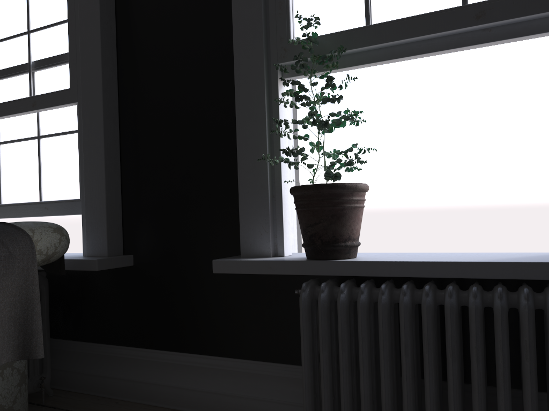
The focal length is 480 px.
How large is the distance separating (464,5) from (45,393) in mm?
3338

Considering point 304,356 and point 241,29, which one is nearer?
point 304,356

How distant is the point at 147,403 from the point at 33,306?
124 centimetres

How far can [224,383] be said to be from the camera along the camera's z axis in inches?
106

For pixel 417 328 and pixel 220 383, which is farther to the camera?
pixel 220 383

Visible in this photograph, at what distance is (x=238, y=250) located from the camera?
8.74 ft

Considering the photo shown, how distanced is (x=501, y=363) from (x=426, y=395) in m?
0.31

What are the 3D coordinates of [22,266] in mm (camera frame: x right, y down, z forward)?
(-1022, 208, 1927)

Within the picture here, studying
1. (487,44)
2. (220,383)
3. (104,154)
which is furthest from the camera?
(104,154)

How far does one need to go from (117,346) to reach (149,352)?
0.26m

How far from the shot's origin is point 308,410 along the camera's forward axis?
2075mm

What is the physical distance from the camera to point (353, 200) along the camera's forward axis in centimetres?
212

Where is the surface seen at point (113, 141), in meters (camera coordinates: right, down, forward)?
(-1.01, -0.46, 2.98)

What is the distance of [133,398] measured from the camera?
2.95 metres

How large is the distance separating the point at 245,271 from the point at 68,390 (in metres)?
1.77

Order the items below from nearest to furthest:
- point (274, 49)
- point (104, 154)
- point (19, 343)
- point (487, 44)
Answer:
point (19, 343), point (487, 44), point (274, 49), point (104, 154)

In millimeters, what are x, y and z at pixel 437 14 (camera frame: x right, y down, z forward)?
(716, -886, 2093)

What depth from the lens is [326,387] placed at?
204 centimetres

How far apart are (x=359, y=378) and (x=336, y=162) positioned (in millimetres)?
989

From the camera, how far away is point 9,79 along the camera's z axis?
11.0 feet

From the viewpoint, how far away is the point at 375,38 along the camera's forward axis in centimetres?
221

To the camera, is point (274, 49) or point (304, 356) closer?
point (304, 356)

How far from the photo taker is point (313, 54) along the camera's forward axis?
220cm
